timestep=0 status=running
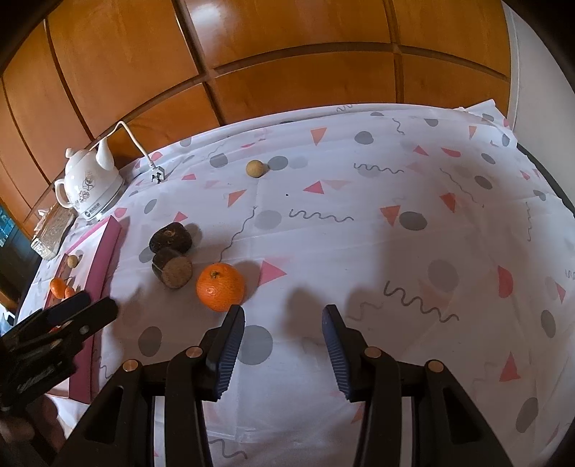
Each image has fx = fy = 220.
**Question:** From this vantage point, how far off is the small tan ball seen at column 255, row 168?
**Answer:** 11.4 inches from the camera.

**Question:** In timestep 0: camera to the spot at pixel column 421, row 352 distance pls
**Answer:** 4.7 inches from the camera.

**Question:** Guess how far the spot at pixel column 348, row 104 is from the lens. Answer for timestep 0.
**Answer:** About 14.5 inches.

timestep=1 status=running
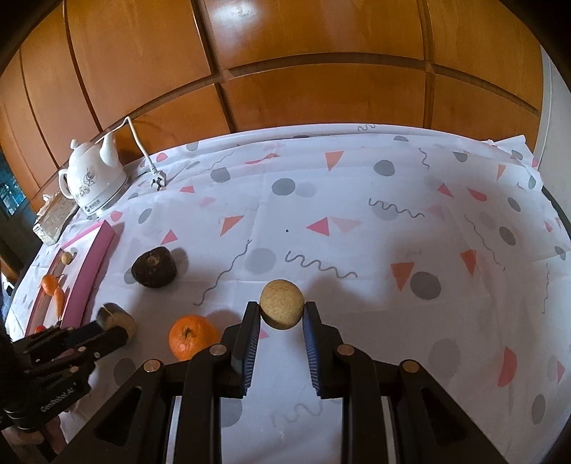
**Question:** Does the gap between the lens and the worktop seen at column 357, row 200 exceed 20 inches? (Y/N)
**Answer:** N.

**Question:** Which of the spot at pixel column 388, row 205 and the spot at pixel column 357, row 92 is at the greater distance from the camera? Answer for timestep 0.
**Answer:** Looks like the spot at pixel column 357, row 92.

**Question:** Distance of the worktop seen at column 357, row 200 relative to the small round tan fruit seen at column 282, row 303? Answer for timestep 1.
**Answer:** 7.0 inches

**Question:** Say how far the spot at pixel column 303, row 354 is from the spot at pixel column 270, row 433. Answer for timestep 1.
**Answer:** Looks like 2.5 inches.

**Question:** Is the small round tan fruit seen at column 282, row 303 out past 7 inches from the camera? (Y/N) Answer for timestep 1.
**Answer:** N.

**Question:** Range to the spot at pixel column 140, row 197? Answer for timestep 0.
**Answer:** 13.2 inches.

